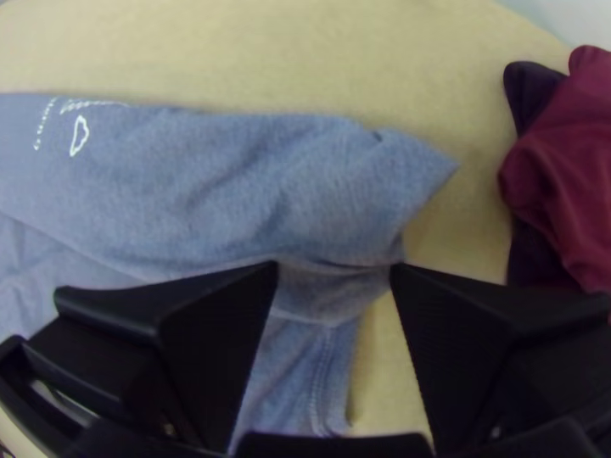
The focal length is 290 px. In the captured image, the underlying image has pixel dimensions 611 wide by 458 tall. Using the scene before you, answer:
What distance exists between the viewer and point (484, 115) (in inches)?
5.67

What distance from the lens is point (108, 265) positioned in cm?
13.2

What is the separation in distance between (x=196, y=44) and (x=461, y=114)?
16.8 centimetres

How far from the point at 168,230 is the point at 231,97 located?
7.7 centimetres

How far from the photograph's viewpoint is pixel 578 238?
88 mm

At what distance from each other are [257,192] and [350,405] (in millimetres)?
127

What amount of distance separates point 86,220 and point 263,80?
131 millimetres

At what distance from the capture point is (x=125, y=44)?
14.4 centimetres

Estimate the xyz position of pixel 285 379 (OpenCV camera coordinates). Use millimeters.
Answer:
(-12, 78, 136)

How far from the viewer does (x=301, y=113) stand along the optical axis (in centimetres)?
14.4

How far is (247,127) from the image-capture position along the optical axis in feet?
0.408

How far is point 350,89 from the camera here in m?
0.144

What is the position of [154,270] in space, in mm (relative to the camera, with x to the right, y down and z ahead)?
(-75, 22, 131)

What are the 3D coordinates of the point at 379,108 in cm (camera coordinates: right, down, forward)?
(3.9, -6.5, 14.4)

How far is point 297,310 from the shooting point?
12.9cm

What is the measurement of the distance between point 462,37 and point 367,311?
7.30 inches

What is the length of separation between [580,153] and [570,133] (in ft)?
0.038

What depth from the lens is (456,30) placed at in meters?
0.144
